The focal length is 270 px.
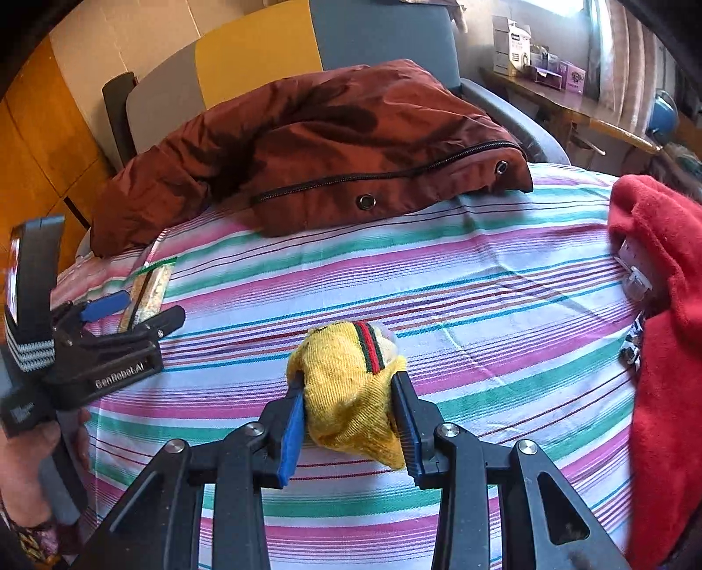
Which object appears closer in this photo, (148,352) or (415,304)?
(148,352)

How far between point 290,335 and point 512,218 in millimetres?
208

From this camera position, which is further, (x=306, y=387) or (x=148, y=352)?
(x=148, y=352)

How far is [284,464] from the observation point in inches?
2.61

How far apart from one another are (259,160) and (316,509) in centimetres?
28.4

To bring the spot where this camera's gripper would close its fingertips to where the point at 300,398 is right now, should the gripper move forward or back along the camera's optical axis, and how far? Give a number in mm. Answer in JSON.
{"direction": "back", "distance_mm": 33}

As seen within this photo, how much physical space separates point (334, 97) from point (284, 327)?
0.208m

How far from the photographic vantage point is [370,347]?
0.109 meters

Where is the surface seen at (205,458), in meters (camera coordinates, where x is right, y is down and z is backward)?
(-0.044, 0.046, -0.063)

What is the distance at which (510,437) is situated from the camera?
0.117 m

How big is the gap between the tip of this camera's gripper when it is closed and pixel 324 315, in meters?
0.063

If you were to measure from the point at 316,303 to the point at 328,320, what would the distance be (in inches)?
0.68

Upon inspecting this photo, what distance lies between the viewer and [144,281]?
0.213 m

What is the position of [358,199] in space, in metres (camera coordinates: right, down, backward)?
(0.007, -0.090, -0.212)

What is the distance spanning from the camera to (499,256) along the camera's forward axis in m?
0.180

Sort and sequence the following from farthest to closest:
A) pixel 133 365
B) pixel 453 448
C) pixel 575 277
pixel 575 277 > pixel 133 365 > pixel 453 448

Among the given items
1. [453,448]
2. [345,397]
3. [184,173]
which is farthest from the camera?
[184,173]

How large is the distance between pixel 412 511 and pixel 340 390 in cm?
8.2

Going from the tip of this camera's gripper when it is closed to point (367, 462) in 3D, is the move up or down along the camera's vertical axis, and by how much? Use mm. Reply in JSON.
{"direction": "down", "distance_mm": 46}

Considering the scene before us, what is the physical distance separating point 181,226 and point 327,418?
313 millimetres

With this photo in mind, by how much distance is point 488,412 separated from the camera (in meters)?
0.128

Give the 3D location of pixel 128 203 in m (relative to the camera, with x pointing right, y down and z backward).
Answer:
(-0.263, -0.123, -0.221)

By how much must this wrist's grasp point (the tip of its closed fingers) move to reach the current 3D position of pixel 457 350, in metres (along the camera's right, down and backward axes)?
(0.063, -0.010, -0.023)

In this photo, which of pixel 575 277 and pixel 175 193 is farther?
pixel 175 193

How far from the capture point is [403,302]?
0.575 ft

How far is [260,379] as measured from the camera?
0.162 m

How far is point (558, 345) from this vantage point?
0.137 metres
